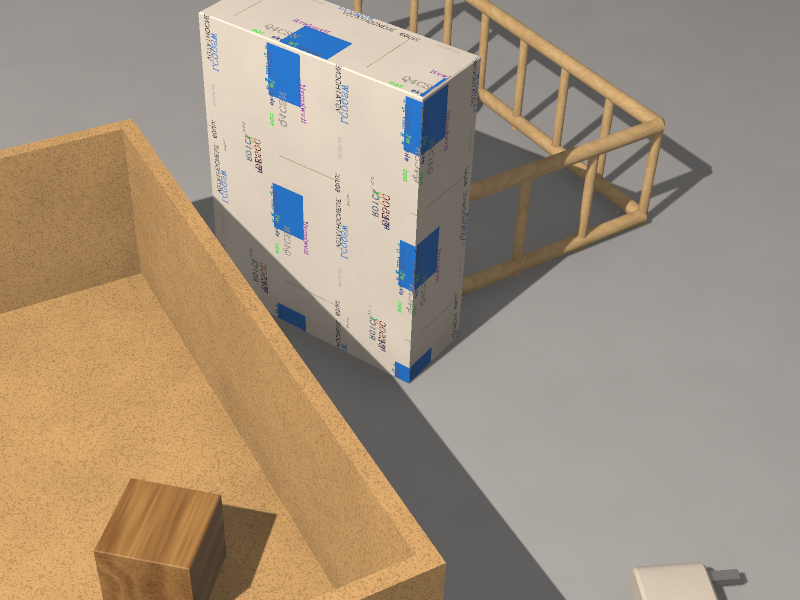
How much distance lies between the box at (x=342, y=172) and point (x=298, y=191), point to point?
about 0.043m
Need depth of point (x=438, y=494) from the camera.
about 0.722m
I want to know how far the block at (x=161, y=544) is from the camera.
about 0.622m
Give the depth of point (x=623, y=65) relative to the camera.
about 1.119m
